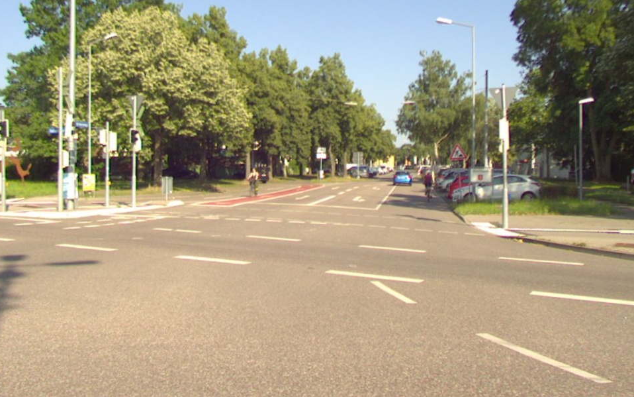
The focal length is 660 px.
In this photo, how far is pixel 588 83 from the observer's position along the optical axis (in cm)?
5886

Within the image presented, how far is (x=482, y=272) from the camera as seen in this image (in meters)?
10.5

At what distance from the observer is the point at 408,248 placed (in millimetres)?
14009

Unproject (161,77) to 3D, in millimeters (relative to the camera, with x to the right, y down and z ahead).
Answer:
(-9753, -7303, 40366)

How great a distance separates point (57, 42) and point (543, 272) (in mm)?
52278

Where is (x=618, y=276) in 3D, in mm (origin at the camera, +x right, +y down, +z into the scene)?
(4524, 1127, 10422)

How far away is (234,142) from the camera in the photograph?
44.1 metres

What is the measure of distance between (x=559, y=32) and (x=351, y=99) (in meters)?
22.9

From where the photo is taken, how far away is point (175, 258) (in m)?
11.0

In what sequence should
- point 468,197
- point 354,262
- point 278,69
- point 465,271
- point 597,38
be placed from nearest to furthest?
point 465,271
point 354,262
point 468,197
point 597,38
point 278,69

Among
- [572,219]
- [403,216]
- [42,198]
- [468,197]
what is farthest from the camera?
[42,198]

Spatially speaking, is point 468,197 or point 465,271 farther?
point 468,197

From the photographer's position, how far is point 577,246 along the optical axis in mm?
14569

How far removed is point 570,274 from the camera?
34.7 ft

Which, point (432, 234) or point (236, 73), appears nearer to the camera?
point (432, 234)

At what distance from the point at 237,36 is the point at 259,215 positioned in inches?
1280

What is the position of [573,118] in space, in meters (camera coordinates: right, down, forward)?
(23.09, -7.13, 61.33)

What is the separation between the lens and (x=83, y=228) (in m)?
17.2

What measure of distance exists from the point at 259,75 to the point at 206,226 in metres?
44.1

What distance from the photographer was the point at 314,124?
248 ft

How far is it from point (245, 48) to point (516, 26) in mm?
26576

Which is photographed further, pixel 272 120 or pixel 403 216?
pixel 272 120

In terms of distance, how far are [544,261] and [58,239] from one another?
993 centimetres
